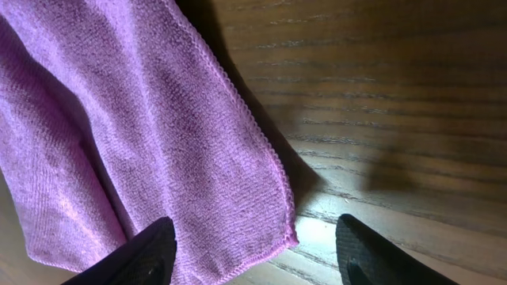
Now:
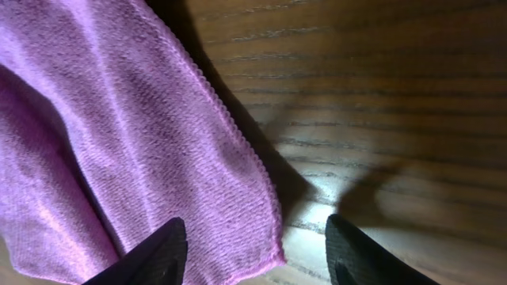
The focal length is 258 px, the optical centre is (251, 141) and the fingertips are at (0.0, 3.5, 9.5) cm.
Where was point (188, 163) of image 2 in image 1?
[207, 156]
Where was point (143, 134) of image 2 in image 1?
[170, 128]
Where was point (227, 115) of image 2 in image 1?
[249, 113]
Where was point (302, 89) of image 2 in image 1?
[316, 92]
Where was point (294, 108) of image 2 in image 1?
[308, 108]
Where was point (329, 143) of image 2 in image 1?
[337, 140]
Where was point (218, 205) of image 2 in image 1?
[233, 195]
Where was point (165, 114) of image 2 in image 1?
[191, 111]
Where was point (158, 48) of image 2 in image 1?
[190, 52]
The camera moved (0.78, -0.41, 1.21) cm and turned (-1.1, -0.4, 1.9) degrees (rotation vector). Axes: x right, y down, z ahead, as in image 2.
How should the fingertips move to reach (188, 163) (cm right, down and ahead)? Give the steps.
Same point in image 1: (207, 156)
Lens distortion: small
With the camera's turn undone = (207, 156) rotated by (1.1, 0.4, -1.9) degrees = (209, 152)
Parallax in x = 209 - 188 = 21 px
Pixels from centre = 209 - 251 = -42 px
Depth = (focal length * move right - pixels from centre * move ahead) / parallax = (258 * 0.78 - (-42) * 1.21) / 21 = (201.24 - (-50.82)) / 21 = 252.06 / 21 = 12.0 cm
Right of the camera = (x - centre x) * depth / focal length = (188 - 251) * 12.0 / 258 = -2.9 cm
Down from the camera = (y - centre y) * depth / focal length = (163 - 141) * 12.0 / 258 = 1.0 cm
From the fingertips = (right, down, depth) - fingertips = (-2.9, 1.0, 12.0) - (0.0, 3.5, 9.5) = (-2.9, -2.5, 2.5) cm
Between the fingers? no
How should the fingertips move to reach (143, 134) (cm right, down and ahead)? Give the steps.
Same point in image 1: (170, 128)
Lens distortion: small
With the camera's turn undone = (170, 128) rotated by (1.1, 0.4, -1.9) degrees = (171, 126)
Parallax in x = 171 - 143 = 28 px
Pixels from centre = 171 - 251 = -80 px
Depth = (focal length * move right - pixels from centre * move ahead) / parallax = (258 * 0.78 - (-80) * 1.21) / 28 = (201.24 - (-96.8)) / 28 = 298.04 / 28 = 10.6 cm
Right of the camera = (x - centre x) * depth / focal length = (143 - 251) * 10.6 / 258 = -4.4 cm
Down from the camera = (y - centre y) * depth / focal length = (134 - 141) * 10.6 / 258 = -0.3 cm
From the fingertips = (right, down, depth) - fingertips = (-4.4, -0.3, 10.6) - (0.0, 3.5, 9.5) = (-4.4, -3.8, 1.1) cm
Between the fingers? no
